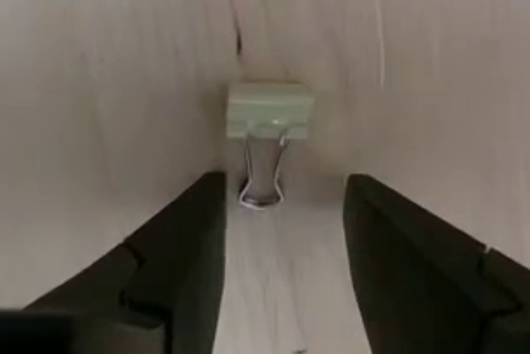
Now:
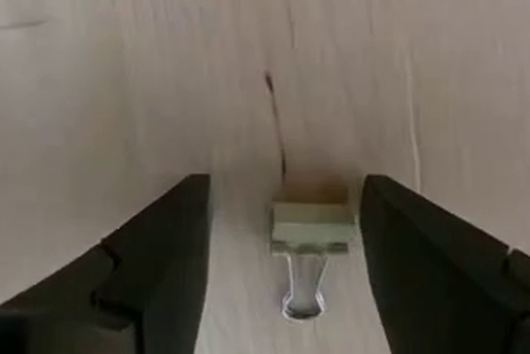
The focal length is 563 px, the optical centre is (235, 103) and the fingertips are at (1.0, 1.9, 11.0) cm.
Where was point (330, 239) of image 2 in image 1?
[289, 120]
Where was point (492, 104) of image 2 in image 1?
out of view
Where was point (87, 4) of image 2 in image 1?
out of view
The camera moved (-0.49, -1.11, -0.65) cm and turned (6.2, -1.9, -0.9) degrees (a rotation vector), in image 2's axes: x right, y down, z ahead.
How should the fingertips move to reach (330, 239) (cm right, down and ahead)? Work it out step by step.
In image 1: (289, 120)
Lens distortion: small
With the camera's turn undone = (289, 120) rotated by (-6.2, 1.9, 0.9) degrees = (308, 183)
Parallax in y = 183 − 239 = -56 px
Pixels from centre = 183 − 103 = 80 px
Depth = (focal length × move down − pixels from centre × move ahead) ÷ parallax = (563 × (-1.11) − 80 × (-0.65)) ÷ (-56) = (-624.93 − (-52)) ÷ (-56) = -572.93 ÷ (-56) = 10.2 cm
Right of the camera = (x − centre x) × depth ÷ focal length = (330 − 235) × 10.2 ÷ 563 = 1.7 cm
Down from the camera = (y − centre y) × depth ÷ focal length = (239 − 103) × 10.2 ÷ 563 = 2.5 cm
Offset = (right, down, depth) − fingertips = (1.7, 2.5, 10.2) − (1.0, 1.9, 11.0) = (0.7, 0.6, -0.8) cm
Is that point where the fingertips would close? yes
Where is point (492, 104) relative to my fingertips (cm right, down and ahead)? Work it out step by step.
In image 1: out of view, so can't triangulate
Estimated depth ≈ 10.5 cm
Right of the camera = (x − centre x) × depth ÷ focal length = (492 − 235) × 10.5 ÷ 563 = 4.8 cm
Down from the camera = (y − centre y) × depth ÷ focal length = (104 − 103) × 10.5 ÷ 563 = 0.0 cm
Offset = (right, down, depth) − fingertips = (4.8, 0.0, 10.5) − (1.0, 1.9, 11.0) = (3.8, -1.9, -0.5) cm
Is that point where the fingertips would close? no
